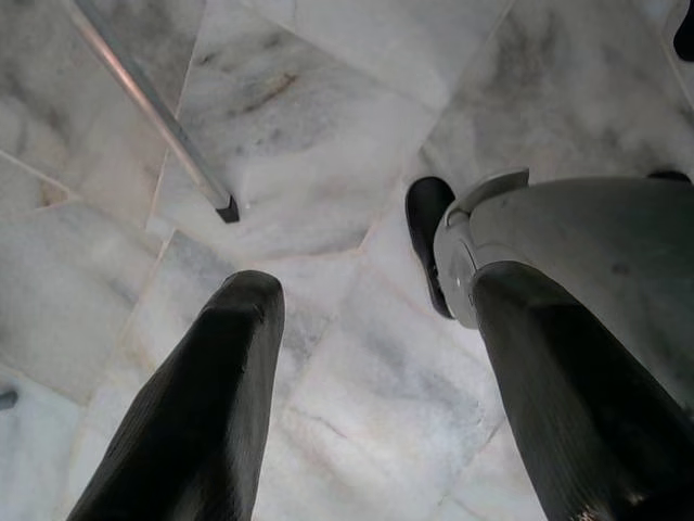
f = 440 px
Determine the distance from the surface at [359, 308] to the marble floor seen at [324, 129].
Straight-line distance, the surface at [359, 308] to the marble floor seen at [324, 129]: 26cm.

distance from camera to the surface at [345, 251]?
In camera coordinates, the surface at [345, 251] has a depth of 63cm.

camera to the marble floor seen at [324, 129] distance pls
The camera's distance to the marble floor seen at [324, 129] comes out to 61cm.

I'm trying to tell which is farther from the camera, the surface at [438, 389] or the surface at [107, 48].
Of the surface at [438, 389] and the surface at [107, 48], the more distant from the viewpoint is the surface at [438, 389].

please estimate depth for the surface at [93, 264]
The z-distance from the camera to the surface at [93, 264] is 66cm.

